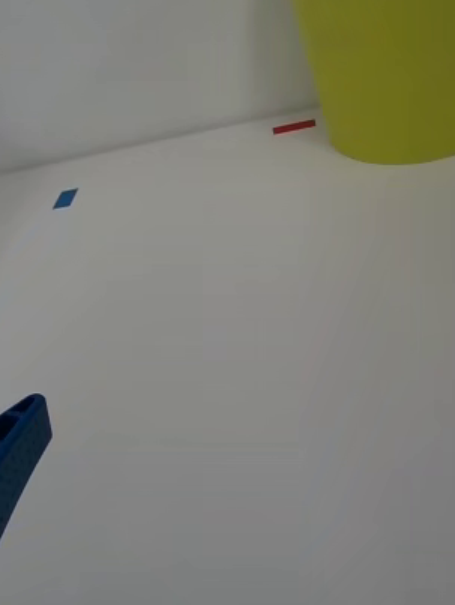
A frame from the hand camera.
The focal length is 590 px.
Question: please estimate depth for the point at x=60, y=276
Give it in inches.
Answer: Approximately 19.3 in

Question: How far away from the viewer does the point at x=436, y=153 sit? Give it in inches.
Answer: Approximately 18.8 in

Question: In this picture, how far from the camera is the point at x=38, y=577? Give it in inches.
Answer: Approximately 11.0 in

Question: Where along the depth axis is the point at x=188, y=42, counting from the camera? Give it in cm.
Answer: Approximately 59.8 cm

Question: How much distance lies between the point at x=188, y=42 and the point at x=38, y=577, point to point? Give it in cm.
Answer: Approximately 50.7 cm

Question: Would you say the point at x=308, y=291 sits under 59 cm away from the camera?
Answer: Yep

